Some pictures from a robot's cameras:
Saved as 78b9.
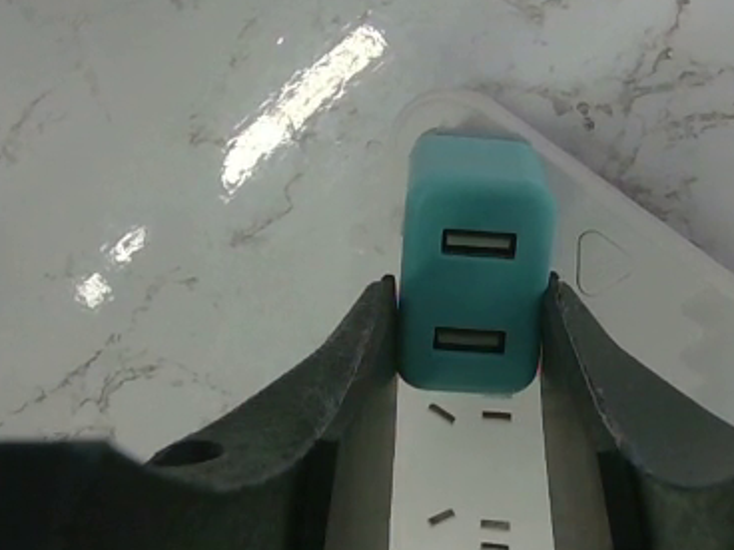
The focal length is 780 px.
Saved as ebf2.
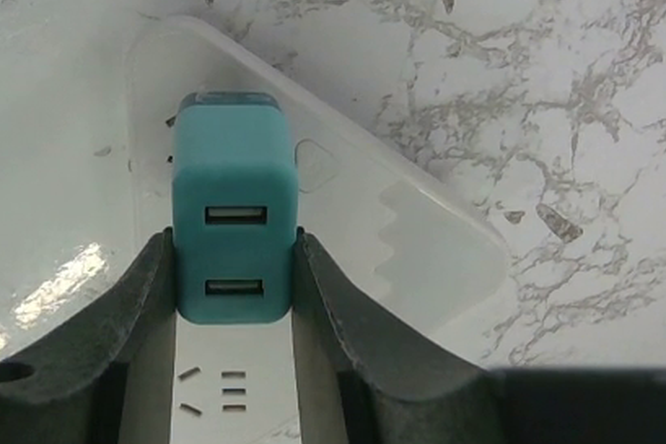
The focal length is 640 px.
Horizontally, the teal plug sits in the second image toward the left.
